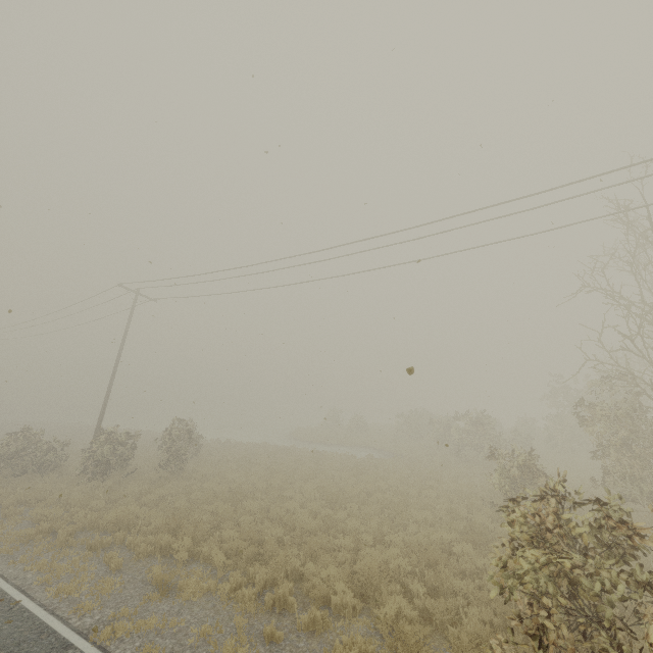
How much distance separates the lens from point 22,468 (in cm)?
1845

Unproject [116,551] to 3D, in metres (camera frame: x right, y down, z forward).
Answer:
(-6.40, 6.86, 9.96)

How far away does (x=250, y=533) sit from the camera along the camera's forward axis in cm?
1109

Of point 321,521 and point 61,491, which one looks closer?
point 321,521

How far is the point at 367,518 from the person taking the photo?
12.0 meters

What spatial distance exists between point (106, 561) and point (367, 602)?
7281 mm

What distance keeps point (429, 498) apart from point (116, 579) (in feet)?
36.3

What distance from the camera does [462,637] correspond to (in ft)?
18.6

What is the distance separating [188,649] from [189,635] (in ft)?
1.29

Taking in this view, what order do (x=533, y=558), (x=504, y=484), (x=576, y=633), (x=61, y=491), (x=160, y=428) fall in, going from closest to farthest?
1. (x=533, y=558)
2. (x=576, y=633)
3. (x=504, y=484)
4. (x=61, y=491)
5. (x=160, y=428)

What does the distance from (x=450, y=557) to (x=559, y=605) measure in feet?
18.5

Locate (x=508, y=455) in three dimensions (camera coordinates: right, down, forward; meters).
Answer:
(7.36, 5.22, 13.20)

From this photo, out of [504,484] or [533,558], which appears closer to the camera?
[533,558]

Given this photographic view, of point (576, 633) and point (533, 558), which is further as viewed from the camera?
point (576, 633)

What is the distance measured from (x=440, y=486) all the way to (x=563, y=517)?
38.9ft

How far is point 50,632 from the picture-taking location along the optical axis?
637 cm

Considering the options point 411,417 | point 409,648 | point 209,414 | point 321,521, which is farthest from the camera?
point 209,414

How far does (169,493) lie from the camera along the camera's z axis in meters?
15.8

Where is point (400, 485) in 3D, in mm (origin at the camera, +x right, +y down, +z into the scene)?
(3745, 8033, 16531)

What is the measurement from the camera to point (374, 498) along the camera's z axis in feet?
46.0

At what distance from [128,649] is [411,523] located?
8.92 m

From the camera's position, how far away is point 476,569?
9031 mm
